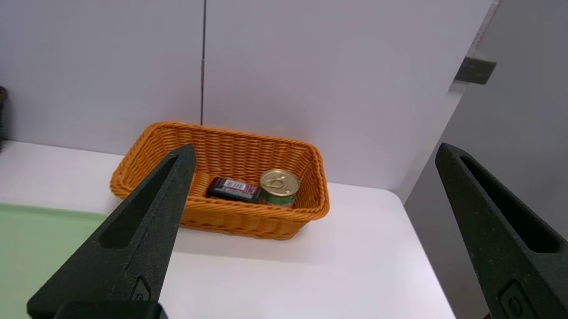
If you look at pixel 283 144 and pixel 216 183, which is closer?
pixel 216 183

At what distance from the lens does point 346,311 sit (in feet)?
1.316

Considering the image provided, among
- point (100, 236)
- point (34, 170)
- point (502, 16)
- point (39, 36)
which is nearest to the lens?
point (100, 236)

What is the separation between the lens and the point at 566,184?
2.412ft

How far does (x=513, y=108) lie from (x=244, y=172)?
583 mm

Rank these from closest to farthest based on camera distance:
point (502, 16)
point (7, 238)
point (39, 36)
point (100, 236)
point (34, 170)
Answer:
point (100, 236), point (7, 238), point (39, 36), point (34, 170), point (502, 16)

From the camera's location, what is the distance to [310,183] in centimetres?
51.1

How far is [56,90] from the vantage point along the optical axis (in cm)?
51.4

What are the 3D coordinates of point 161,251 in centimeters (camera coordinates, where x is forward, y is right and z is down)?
(8.5, -3.4, 2.5)

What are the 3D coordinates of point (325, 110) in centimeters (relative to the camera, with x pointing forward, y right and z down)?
(54.3, 7.3, -8.5)

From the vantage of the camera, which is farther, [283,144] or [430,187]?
[430,187]

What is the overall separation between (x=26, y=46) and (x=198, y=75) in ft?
0.829

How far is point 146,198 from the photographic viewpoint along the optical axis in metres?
0.089

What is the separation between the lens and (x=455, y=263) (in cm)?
86.8

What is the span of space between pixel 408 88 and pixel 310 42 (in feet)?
0.600

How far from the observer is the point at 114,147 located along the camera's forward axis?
1.895 ft

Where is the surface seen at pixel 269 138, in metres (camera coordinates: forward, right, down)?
(0.557, -0.025, -0.038)

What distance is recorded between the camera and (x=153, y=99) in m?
0.526

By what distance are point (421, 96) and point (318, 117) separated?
6.99 inches

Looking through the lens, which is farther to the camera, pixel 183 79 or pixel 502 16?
pixel 502 16

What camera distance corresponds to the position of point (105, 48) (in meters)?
0.478

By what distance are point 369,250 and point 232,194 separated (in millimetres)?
235

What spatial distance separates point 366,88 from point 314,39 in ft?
0.398
